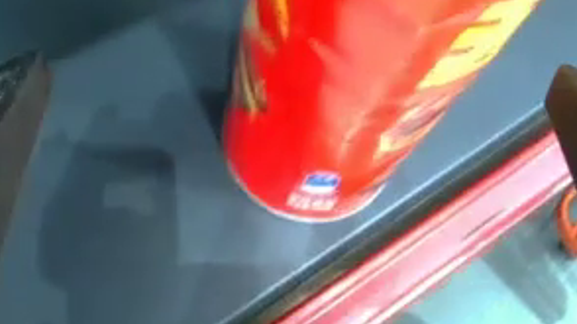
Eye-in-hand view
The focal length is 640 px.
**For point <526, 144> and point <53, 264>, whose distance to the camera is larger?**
point <526, 144>

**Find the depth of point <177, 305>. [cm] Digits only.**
22.6

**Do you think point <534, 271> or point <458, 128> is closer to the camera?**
point <458, 128>

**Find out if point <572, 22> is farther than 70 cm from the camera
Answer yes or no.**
No.

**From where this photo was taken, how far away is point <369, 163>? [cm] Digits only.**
20.3

